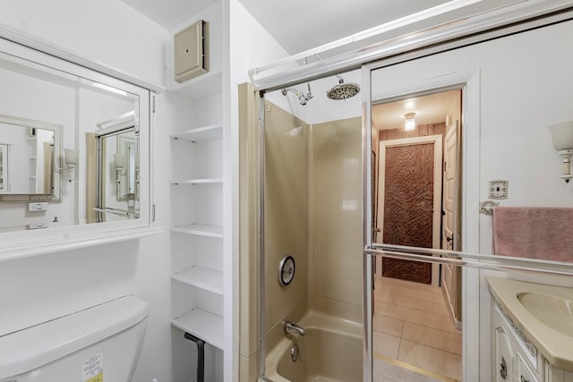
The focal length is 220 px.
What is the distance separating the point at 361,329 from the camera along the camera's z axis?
1.67 meters

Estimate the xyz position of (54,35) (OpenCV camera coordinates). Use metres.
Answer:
(-1.03, -0.69, 0.99)

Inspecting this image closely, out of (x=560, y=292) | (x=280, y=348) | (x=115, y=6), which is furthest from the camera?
(x=280, y=348)

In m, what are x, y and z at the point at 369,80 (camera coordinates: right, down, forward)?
(0.39, -0.52, 1.05)

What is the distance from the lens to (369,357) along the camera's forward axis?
42.9 inches

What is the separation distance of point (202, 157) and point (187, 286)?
88 cm

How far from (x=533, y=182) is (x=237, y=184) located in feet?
4.59

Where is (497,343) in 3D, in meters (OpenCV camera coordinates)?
(1.01, 0.73, 1.08)

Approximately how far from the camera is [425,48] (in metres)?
0.92

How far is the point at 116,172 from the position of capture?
1161 millimetres

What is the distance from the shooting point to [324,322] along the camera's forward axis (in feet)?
6.06

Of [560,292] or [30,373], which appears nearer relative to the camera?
[30,373]

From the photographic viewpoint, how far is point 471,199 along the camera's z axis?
1.15 m

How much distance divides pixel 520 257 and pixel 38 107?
2.14m

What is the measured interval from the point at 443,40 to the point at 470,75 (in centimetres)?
36

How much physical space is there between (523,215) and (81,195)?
205 centimetres

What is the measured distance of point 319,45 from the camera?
5.29 ft

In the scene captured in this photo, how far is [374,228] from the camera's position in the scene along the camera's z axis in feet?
3.68

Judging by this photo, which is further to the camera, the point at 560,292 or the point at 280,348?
the point at 280,348

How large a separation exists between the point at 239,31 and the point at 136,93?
2.11 feet

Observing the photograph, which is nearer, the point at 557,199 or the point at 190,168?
the point at 557,199

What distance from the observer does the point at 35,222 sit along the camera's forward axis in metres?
0.90

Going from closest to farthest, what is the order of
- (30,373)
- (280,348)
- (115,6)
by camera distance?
(30,373) < (115,6) < (280,348)
